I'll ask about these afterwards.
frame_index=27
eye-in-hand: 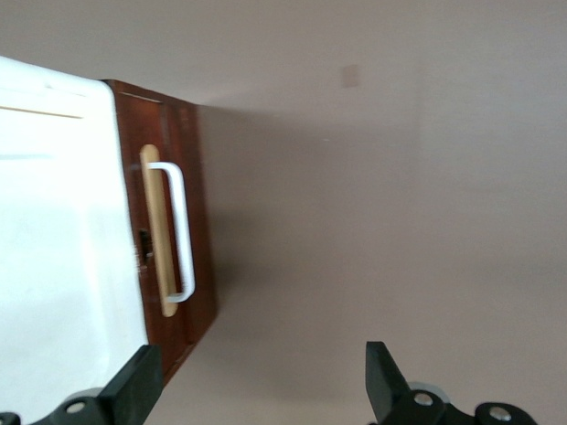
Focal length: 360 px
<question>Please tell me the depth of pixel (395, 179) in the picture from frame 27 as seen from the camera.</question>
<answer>51.6 cm</answer>
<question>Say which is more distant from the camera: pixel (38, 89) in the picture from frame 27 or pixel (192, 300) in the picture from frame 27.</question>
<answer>Pixel (192, 300) in the picture from frame 27</answer>
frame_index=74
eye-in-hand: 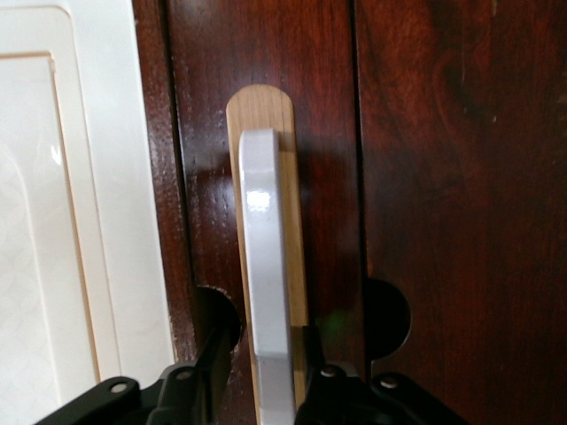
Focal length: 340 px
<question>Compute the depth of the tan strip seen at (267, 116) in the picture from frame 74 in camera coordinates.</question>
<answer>14.7 cm</answer>
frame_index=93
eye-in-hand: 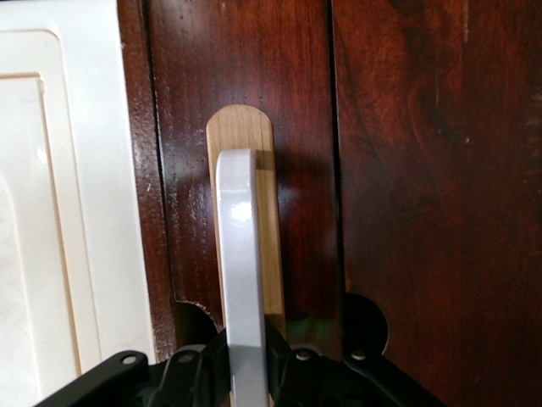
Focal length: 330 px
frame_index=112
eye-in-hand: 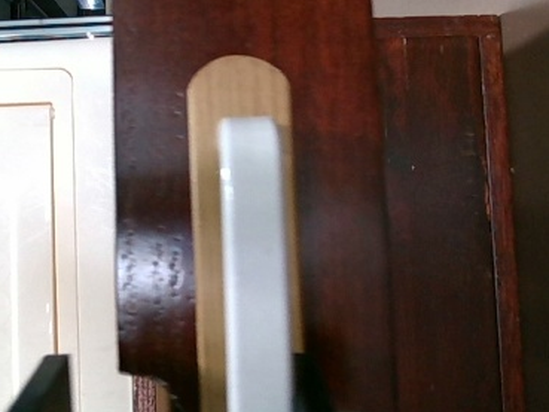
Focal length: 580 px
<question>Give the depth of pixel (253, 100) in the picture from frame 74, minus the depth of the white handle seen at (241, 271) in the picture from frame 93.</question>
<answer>3.0 cm</answer>
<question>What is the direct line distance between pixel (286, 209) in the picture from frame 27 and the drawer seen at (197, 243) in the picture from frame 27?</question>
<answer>14.3 cm</answer>
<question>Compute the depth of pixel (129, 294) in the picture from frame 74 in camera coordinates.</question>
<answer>16.8 cm</answer>
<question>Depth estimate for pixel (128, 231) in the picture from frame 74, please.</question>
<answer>16.3 cm</answer>
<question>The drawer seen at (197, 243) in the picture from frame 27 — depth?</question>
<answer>52.8 cm</answer>
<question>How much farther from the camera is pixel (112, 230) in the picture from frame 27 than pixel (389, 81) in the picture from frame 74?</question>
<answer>19.8 cm</answer>
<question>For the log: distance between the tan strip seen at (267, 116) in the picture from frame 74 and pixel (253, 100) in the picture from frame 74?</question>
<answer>0.9 cm</answer>
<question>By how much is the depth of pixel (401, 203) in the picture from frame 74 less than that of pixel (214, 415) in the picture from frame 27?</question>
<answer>50.0 cm</answer>
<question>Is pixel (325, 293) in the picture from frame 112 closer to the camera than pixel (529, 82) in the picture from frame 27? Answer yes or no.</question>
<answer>Yes</answer>
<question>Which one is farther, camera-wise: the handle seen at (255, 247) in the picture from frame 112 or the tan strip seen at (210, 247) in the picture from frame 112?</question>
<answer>The tan strip</answer>
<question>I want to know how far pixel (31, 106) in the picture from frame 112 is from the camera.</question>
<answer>30.0 cm</answer>
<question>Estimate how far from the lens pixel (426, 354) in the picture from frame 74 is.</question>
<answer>16.4 cm</answer>
